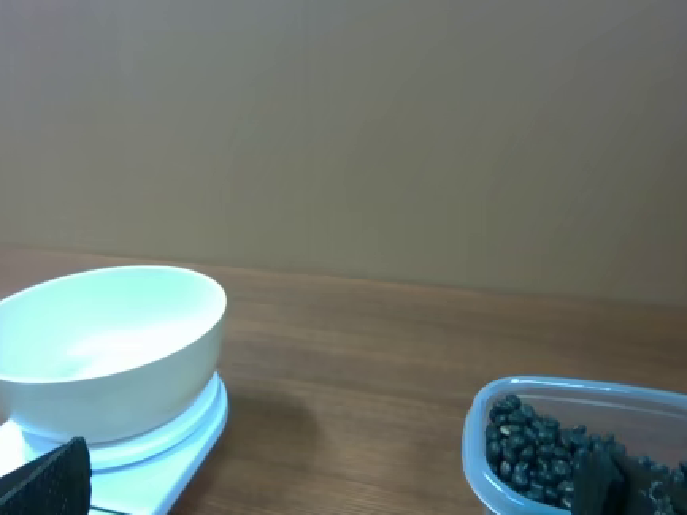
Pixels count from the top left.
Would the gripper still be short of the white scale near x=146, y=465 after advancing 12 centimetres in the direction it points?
yes

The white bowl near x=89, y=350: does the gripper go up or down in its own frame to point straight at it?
down

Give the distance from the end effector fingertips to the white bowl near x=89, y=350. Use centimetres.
36.4 centimetres

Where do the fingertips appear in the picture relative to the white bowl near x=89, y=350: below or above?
below

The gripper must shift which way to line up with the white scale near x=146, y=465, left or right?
left

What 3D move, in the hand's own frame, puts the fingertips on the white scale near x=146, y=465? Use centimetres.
left by 12.4 centimetres, down by 16.8 centimetres, forward by 17.5 centimetres

